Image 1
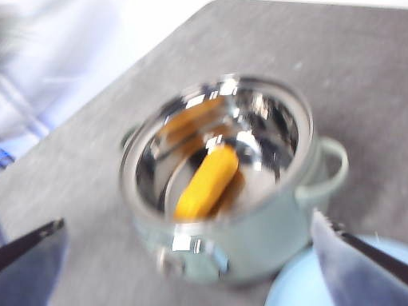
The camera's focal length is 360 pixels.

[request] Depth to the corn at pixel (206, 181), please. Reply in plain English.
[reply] The scene depth at the corn at pixel (206, 181) is 0.451 m.
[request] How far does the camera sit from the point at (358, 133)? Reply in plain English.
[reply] Relative to the camera, the point at (358, 133) sits at a depth of 0.528 m.
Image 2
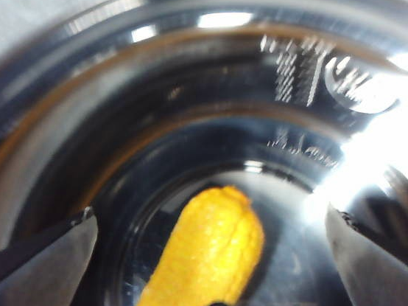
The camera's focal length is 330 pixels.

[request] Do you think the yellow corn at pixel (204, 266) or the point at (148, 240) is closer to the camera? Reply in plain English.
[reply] Of the two, the yellow corn at pixel (204, 266) and the point at (148, 240), the one nearest the camera is the yellow corn at pixel (204, 266).
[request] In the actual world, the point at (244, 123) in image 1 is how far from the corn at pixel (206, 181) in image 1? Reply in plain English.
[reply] The estimated distance from the corn at pixel (206, 181) in image 1 to the point at (244, 123) in image 1 is 0.106 m.
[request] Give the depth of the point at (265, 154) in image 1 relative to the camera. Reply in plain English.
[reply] The distance between the lens and the point at (265, 154) in image 1 is 0.502 m.
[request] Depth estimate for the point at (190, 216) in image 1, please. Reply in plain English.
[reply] From where the picture was taken, the point at (190, 216) in image 1 is about 0.434 m away.
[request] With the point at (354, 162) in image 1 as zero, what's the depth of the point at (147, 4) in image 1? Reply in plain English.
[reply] The distance from the camera to the point at (147, 4) in image 1 exceeds that to the point at (354, 162) in image 1 by 0.677 m.
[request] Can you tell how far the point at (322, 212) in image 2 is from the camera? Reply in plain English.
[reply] The scene depth at the point at (322, 212) in image 2 is 0.192 m.
